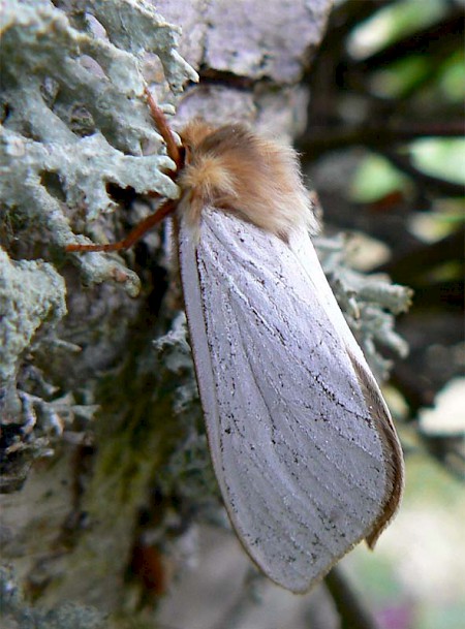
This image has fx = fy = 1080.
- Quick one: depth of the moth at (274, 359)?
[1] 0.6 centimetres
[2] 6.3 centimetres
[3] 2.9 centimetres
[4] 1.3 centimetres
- 2
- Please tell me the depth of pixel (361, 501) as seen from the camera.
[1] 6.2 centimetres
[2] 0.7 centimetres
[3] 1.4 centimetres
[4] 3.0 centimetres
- 1
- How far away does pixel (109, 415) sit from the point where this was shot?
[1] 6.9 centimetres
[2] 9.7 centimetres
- 1
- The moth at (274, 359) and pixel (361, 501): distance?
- 1.0 centimetres.
